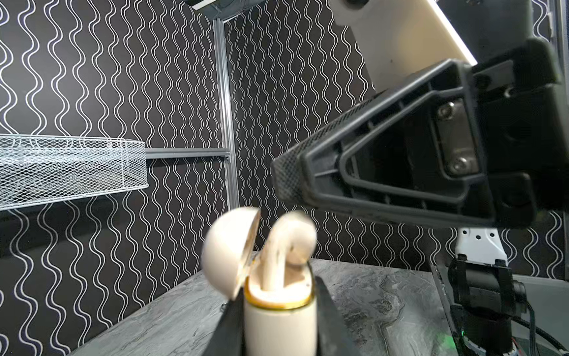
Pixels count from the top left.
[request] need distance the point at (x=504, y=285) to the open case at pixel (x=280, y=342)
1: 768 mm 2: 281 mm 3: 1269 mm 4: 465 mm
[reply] 4
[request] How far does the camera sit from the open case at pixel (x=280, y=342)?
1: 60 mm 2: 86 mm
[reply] 1
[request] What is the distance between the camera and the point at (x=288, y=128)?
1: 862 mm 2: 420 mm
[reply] 1
